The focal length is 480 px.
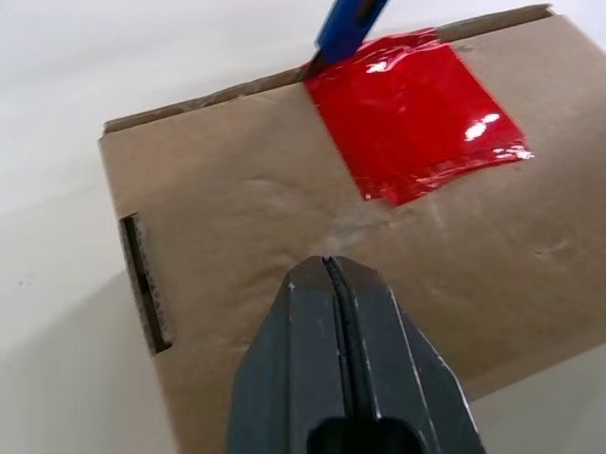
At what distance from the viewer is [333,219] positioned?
10.6cm

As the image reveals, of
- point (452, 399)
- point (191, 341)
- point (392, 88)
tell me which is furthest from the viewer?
point (392, 88)

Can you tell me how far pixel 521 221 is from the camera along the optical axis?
4.22 inches

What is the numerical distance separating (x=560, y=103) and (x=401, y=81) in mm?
42

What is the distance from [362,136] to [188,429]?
7.8 centimetres

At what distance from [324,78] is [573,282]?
7.8 centimetres

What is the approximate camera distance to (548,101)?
127mm

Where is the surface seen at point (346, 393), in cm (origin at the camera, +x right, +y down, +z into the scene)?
(0.5, 2.1, 6.0)

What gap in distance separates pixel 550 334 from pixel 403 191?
0.043 m

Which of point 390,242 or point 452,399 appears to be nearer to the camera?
point 452,399

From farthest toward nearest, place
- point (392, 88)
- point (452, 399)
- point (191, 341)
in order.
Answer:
point (392, 88) > point (191, 341) > point (452, 399)

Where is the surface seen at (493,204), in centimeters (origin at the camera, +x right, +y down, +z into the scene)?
(4.3, -0.5, 11.0)

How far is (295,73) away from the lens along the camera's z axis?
131mm

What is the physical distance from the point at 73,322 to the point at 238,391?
0.103m

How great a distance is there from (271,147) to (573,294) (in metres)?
0.074

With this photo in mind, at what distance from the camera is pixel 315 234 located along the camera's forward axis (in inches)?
4.11

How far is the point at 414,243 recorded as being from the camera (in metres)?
0.105

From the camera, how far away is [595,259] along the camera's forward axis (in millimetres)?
102

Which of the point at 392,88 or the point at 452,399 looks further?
the point at 392,88

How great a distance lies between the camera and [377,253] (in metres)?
0.102

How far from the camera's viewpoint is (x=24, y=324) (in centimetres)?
14.5

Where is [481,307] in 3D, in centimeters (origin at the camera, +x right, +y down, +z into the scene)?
(3.8, 1.7, 10.1)

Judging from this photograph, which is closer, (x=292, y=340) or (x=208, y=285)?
(x=292, y=340)
